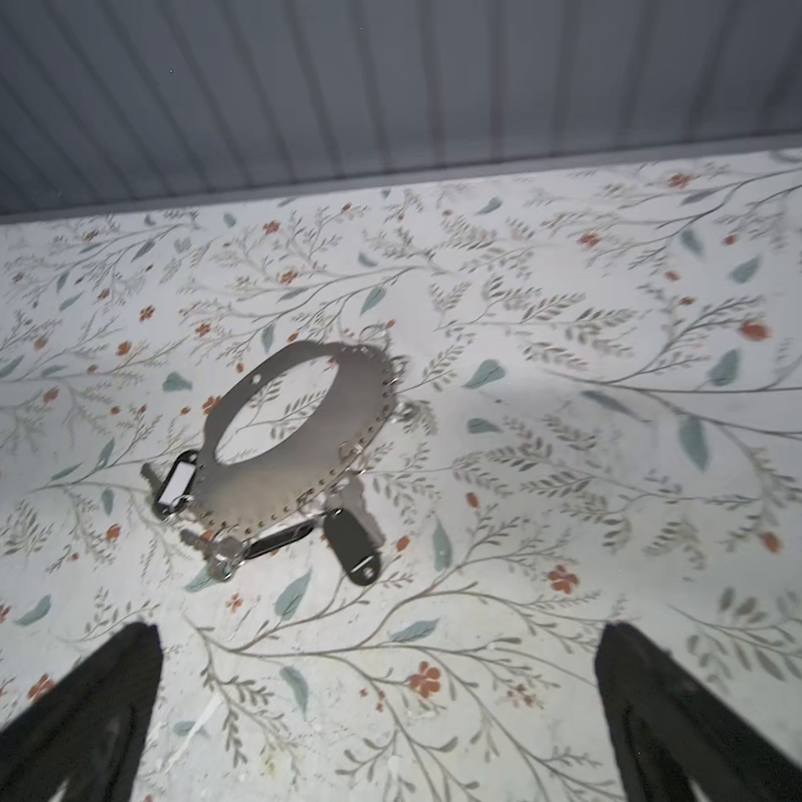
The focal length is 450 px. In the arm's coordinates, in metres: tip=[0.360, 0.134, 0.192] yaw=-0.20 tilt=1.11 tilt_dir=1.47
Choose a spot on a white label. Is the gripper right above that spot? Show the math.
White label: at (176, 484)
Where the gripper would land: (443, 703)
Error right in the image ≈ -0.185 m
Error up in the image ≈ 0.131 m
Image right, in the arm's axes = (cos(yaw), sin(yaw)) = (cos(-0.20), sin(-0.20)) = (0.980, -0.199)
Image up, in the arm's axes = (-sin(yaw), cos(yaw)) = (0.199, 0.980)
Move = error right · image right + error up · image up = -0.185 · (0.980, -0.199) + 0.131 · (0.199, 0.980) = (-0.155, 0.165) m
Target = tip + move = (0.360, 0.134) + (-0.155, 0.165) = (0.205, 0.299) m
Distance to move = √((-0.155)² + 0.165²) = 0.226 m
Lined up (within 0.02 m)? 0.226 ≥ 0.02, so no
